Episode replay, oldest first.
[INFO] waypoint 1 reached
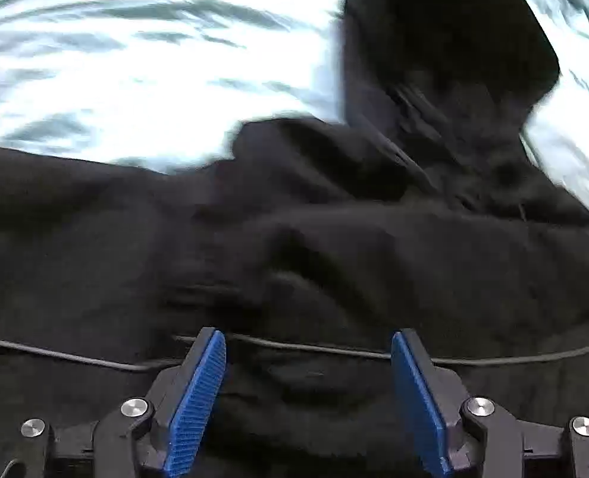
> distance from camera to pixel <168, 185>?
8.0 inches
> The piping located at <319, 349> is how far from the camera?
6.4 inches
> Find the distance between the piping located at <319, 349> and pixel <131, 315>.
3.8 inches
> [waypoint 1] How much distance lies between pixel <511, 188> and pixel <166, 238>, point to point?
10.3 inches
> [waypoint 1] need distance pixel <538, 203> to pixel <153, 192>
11.5 inches
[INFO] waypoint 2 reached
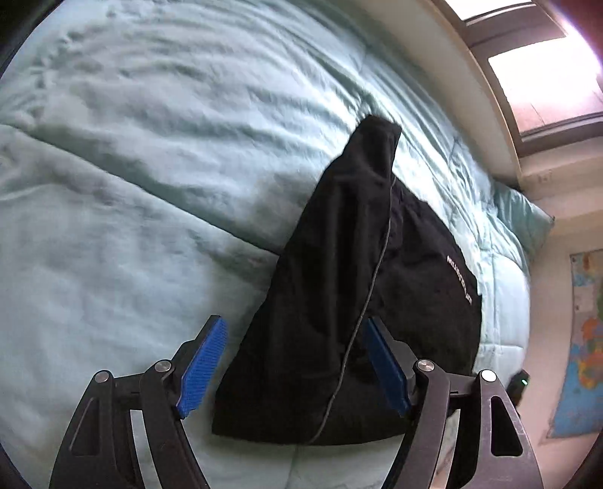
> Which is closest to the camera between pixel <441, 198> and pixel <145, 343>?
pixel <145, 343>
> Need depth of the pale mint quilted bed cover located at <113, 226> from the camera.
4.3 inches
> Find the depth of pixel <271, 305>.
5.8 inches
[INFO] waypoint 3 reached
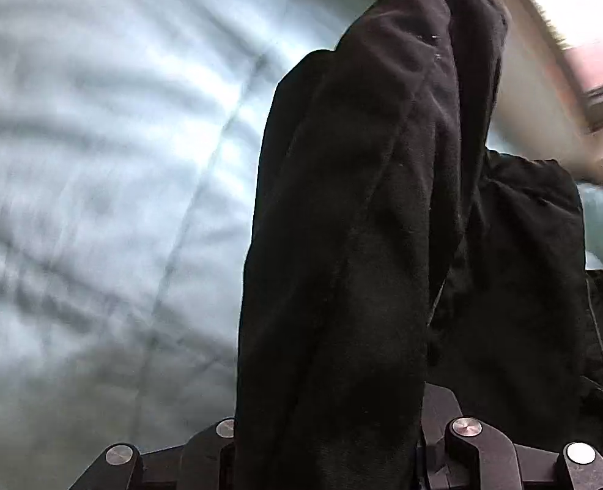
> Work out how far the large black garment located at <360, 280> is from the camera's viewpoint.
2.8 inches
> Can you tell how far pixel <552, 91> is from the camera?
21.7 inches
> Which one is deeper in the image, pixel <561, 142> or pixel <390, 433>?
pixel <561, 142>
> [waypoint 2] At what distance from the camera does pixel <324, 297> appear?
5.7 inches
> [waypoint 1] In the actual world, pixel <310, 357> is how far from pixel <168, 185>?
4.9 inches
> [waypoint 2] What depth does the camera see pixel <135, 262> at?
4.6 inches
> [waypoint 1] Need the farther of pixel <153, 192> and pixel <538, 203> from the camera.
pixel <538, 203>
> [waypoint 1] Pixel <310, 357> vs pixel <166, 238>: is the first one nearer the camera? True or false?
true
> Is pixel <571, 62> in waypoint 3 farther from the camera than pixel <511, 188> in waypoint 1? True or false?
true
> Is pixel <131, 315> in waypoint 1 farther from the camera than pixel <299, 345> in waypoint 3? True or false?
true
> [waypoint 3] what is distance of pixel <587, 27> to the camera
20.9 inches
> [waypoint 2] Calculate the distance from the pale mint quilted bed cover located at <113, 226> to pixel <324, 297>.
5.8 inches
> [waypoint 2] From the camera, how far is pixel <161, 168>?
5.1 inches
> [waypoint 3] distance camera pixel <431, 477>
2.5 inches
